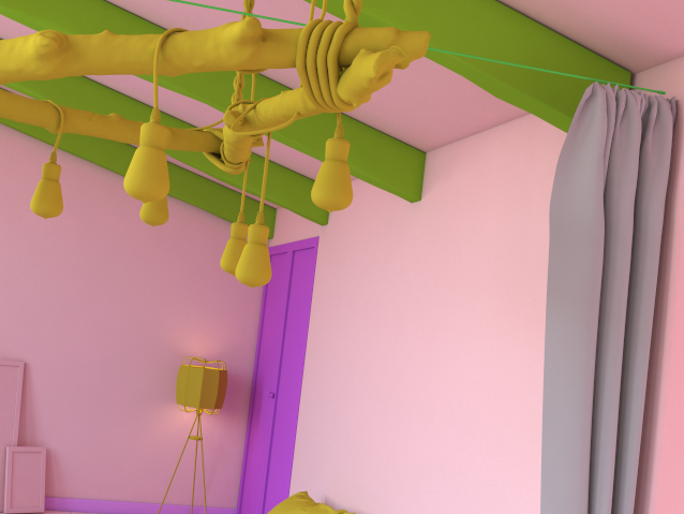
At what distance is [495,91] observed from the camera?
3543 mm

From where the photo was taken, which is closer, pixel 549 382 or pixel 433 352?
pixel 549 382

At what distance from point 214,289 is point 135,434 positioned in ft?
4.93

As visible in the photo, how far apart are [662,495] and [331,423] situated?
3.51 m

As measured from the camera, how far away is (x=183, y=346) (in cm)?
872

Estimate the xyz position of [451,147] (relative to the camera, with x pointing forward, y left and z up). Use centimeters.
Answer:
(518, -59, 59)

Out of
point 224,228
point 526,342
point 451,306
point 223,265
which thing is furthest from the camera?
point 224,228

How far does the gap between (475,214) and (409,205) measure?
932mm

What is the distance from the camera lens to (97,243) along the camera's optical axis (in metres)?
8.51

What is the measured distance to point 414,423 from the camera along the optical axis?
5.15m

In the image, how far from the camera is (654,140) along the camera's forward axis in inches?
131

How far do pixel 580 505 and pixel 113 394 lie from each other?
6.04 m

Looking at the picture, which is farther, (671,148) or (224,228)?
(224,228)

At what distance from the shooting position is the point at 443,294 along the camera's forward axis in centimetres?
502

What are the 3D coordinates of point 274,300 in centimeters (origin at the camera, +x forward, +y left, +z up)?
(856, 61, -40)

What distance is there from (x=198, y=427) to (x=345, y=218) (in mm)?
2754

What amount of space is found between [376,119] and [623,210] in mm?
2231

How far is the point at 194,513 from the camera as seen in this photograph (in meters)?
8.65

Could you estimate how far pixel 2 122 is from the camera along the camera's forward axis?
27.0ft

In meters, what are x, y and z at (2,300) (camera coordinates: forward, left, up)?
(8.24, 2.98, -0.39)

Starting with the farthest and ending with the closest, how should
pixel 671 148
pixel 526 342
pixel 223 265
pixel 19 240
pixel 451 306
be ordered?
pixel 19 240 > pixel 451 306 > pixel 526 342 > pixel 671 148 > pixel 223 265

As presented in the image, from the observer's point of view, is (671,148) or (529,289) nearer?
(671,148)

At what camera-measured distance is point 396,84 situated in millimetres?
4633
